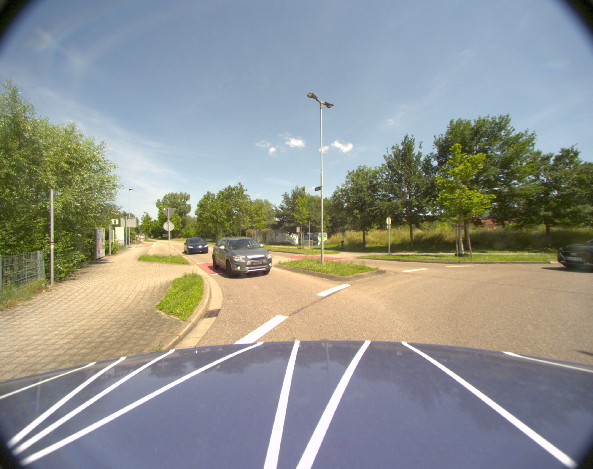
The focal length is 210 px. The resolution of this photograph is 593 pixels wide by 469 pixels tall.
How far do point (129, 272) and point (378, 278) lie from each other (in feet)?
37.1

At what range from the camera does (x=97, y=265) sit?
1207 centimetres

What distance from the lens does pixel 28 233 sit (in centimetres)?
700

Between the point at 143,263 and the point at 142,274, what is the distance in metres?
3.98

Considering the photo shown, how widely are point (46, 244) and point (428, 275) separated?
14578 millimetres

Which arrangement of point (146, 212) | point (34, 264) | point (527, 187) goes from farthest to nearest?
point (146, 212)
point (527, 187)
point (34, 264)

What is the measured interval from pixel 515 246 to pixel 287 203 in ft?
99.2

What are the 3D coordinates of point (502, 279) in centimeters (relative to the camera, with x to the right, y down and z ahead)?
(741, 155, 753)

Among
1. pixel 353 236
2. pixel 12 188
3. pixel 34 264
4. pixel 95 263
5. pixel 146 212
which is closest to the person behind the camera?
pixel 34 264

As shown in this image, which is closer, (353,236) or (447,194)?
(447,194)

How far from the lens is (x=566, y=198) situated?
17683 millimetres

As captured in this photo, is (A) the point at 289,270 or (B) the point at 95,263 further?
(B) the point at 95,263

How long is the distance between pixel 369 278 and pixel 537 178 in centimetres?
2434

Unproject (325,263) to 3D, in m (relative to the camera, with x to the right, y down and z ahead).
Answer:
(1.41, 1.37, 10.58)

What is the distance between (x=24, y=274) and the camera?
542 cm

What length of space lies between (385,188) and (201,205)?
43.1 meters

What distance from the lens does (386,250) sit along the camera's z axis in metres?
24.3

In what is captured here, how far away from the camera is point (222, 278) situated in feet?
29.4

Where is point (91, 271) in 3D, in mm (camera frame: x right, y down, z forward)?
(-10006, 1659, 10099)

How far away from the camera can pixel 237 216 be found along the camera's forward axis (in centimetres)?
4045

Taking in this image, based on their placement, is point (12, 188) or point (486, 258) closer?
point (12, 188)

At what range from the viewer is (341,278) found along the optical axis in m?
7.48

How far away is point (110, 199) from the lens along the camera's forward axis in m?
10.3
